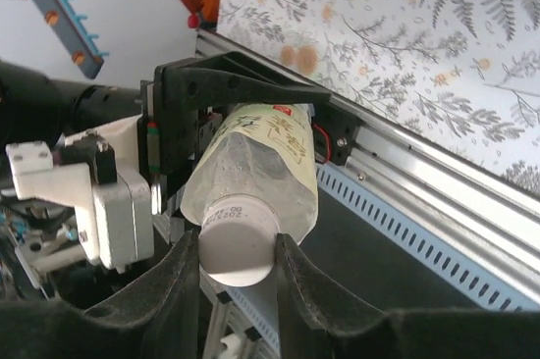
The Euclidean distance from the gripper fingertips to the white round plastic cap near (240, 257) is 0.7 cm.
